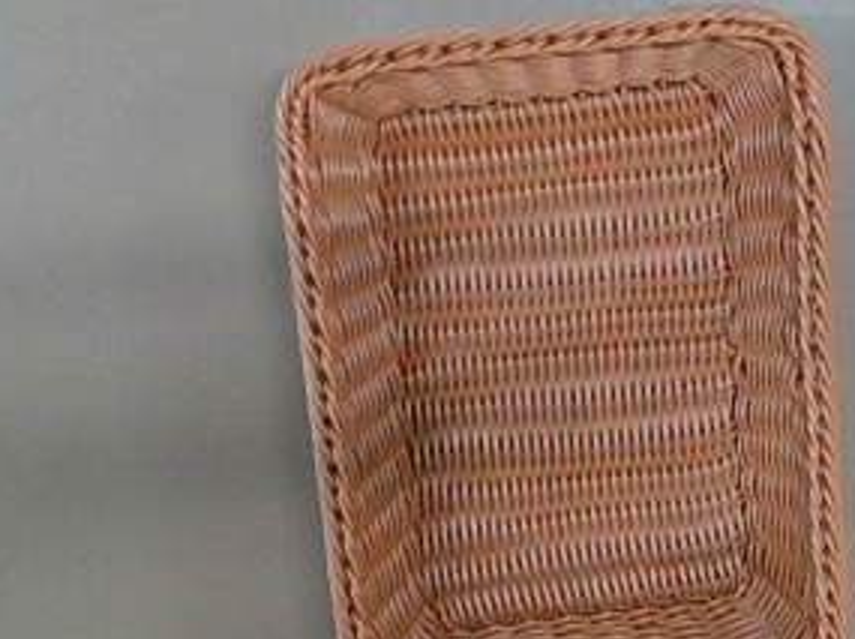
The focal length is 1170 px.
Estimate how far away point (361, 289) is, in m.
0.571
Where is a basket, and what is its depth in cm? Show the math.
Position in the image: (559, 226)
Endpoints: (310, 402), (830, 352)
Size in the image = √((830 − 310)² + (402 − 352)²) = 522 px
Actual size ≈ 24.1 cm
Depth = focal length × actual size ÷ size in the image = 1170 × 24.1 ÷ 522 = 54.0 cm
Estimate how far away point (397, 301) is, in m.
0.592
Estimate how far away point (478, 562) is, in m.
0.618
